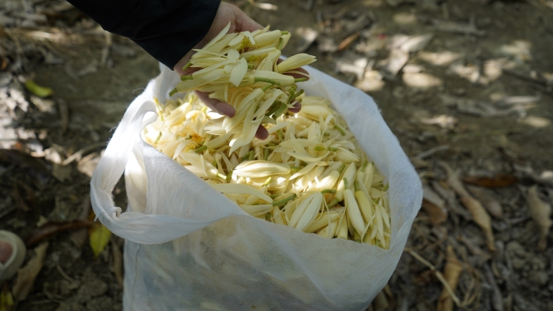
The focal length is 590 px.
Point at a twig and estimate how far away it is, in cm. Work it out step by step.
Location: (436, 273)
Opposite edges: (407, 247), (461, 305)
Size in pixels = sqrt((461 - 407)**2 + (305 - 247)**2) = 79 px
True size ~ 14.0 cm
Depth = focal length * true size / size in pixels = 590 * 14.0 / 79 = 104.6 cm
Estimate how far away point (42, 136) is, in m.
1.170
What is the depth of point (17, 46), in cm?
131.4
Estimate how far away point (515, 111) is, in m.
1.386
